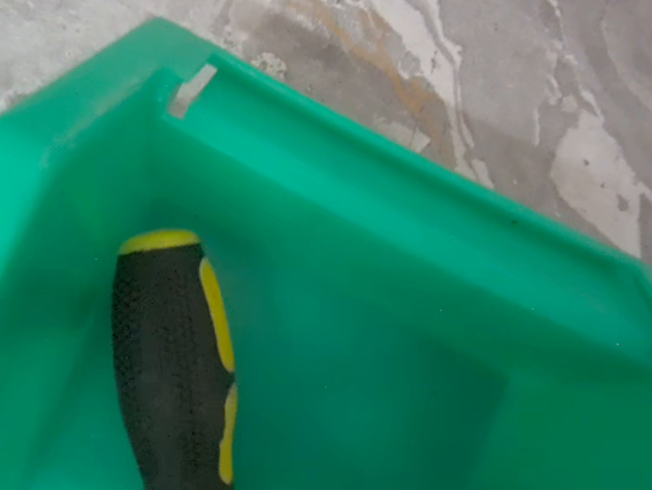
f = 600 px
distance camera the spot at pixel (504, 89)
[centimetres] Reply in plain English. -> The image puts the spot at pixel (504, 89) at a depth of 16.7 centimetres.
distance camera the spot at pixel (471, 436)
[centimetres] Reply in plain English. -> The image puts the spot at pixel (471, 436) at a depth of 15.2 centimetres.
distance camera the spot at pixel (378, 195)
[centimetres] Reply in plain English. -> The image puts the spot at pixel (378, 195) at a depth of 10.7 centimetres.
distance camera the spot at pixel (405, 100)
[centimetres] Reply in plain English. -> The image puts the spot at pixel (405, 100) at a depth of 16.0 centimetres.
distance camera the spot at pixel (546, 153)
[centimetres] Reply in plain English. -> The image puts the spot at pixel (546, 153) at a depth of 16.8 centimetres.
